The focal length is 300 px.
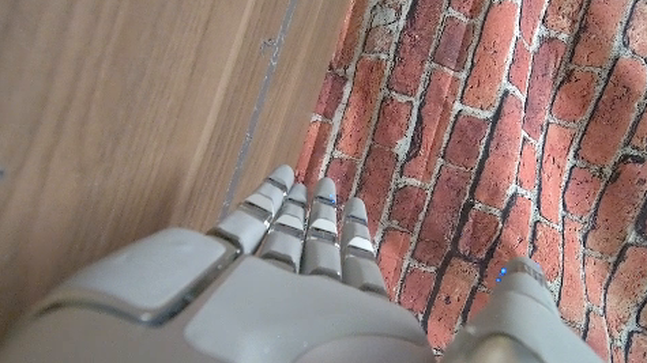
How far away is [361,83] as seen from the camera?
590mm

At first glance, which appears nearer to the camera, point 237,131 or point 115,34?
point 115,34

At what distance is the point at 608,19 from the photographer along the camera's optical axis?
525 mm

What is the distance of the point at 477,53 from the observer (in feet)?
1.737

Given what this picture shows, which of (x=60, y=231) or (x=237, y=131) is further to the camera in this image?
(x=237, y=131)

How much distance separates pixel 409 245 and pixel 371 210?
10.0 centimetres

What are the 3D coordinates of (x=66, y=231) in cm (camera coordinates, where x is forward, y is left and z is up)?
(14.9, 11.7, -2.2)

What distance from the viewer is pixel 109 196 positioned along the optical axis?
16.8 cm

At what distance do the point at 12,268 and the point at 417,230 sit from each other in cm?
53.5

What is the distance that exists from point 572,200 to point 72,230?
0.725 meters

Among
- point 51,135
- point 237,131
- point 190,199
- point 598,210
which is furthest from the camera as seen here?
point 598,210

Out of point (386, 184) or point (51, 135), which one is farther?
point (386, 184)

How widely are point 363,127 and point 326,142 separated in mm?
76

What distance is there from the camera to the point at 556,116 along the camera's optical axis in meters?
0.559

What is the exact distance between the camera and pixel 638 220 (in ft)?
1.662

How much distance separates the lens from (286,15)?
0.323 metres

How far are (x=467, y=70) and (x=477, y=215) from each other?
0.242 meters

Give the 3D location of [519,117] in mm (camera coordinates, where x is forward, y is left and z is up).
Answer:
(521, -353, 106)

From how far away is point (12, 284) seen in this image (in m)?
0.132

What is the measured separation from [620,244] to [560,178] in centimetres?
15.9

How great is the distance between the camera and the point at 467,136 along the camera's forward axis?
525 millimetres

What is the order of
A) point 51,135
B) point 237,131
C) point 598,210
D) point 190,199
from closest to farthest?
1. point 51,135
2. point 190,199
3. point 237,131
4. point 598,210

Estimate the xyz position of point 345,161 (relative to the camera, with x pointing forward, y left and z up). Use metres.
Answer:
(0.603, -0.046, 0.036)
